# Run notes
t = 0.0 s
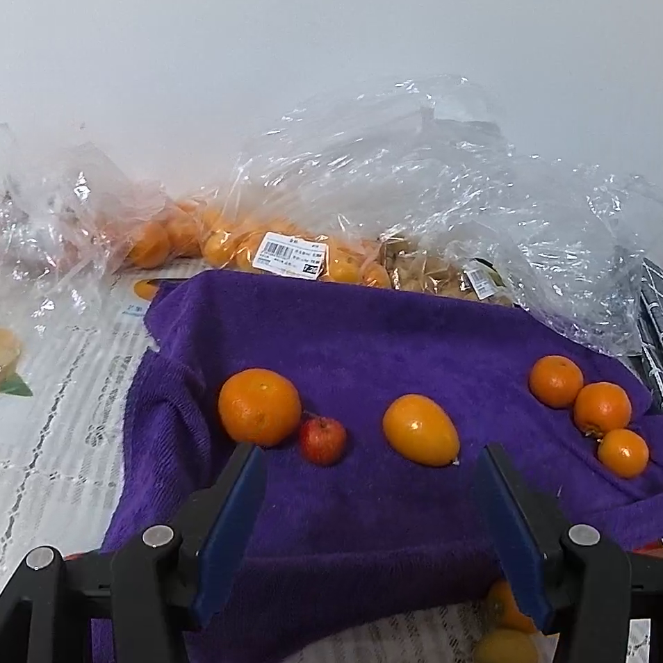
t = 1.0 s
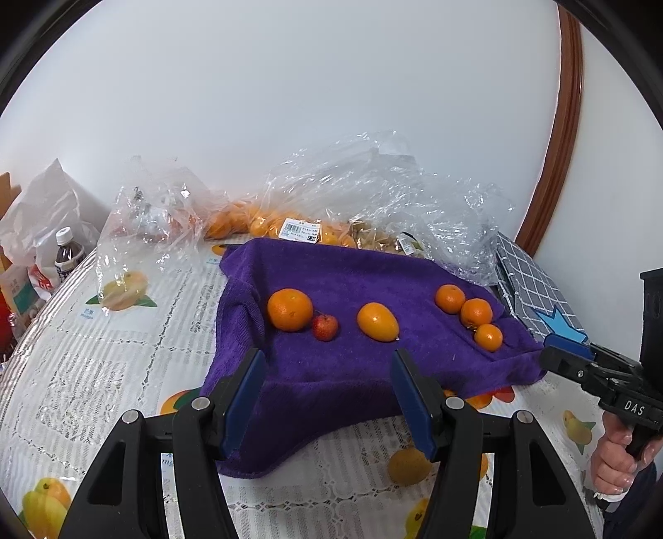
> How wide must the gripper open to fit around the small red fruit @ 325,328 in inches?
That'd be about 0.9 inches.
